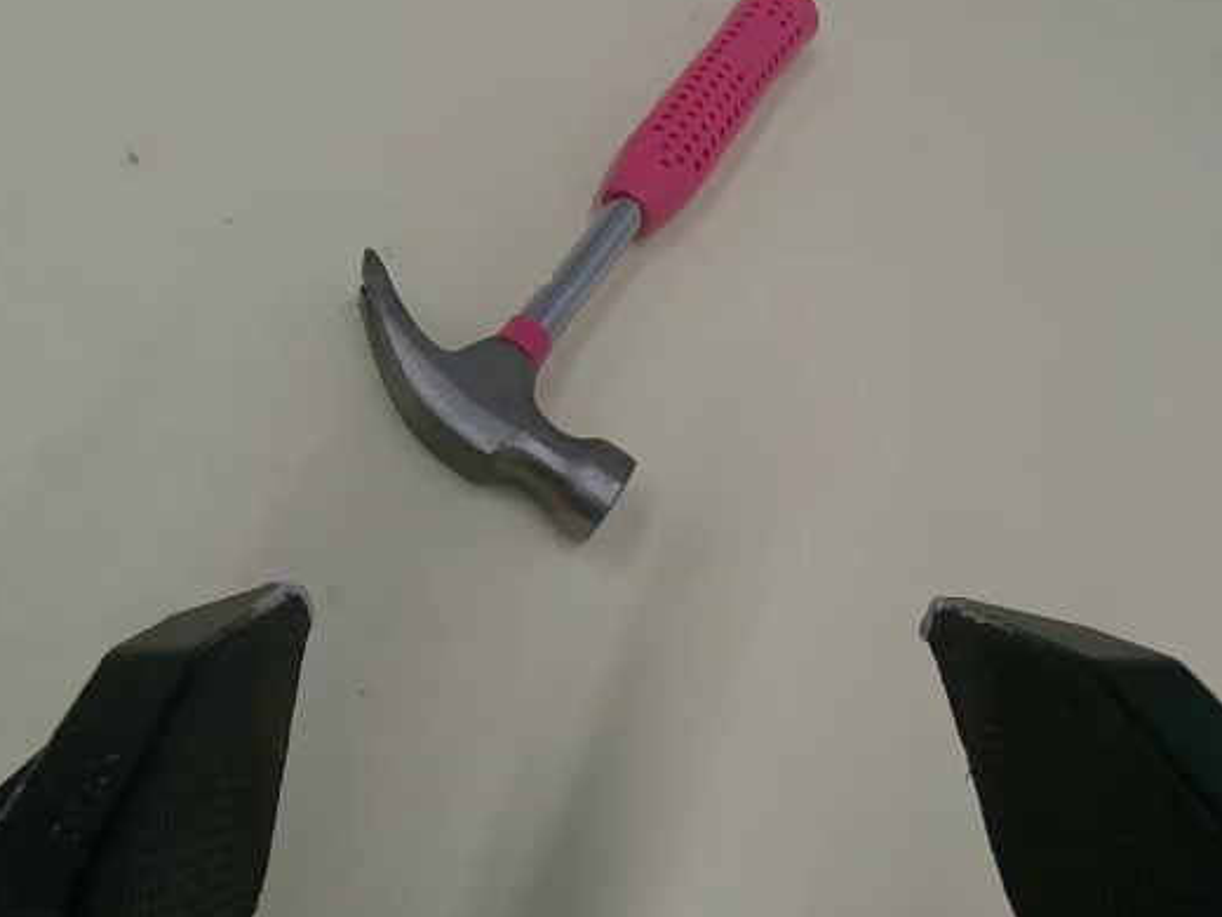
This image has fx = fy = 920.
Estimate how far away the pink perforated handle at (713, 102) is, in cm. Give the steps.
Actual size ≈ 2.0 cm
Opposite edges: (679, 76), (741, 123)
Size in the image = sqrt((741 - 679)^2 + (123 - 76)^2) = 78 px
Distance from the camera = focal length * actual size / size in the image = 920 * 2.0 / 78 = 23.6 cm
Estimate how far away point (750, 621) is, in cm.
19.7
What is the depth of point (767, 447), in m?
0.215
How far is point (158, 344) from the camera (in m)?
0.189
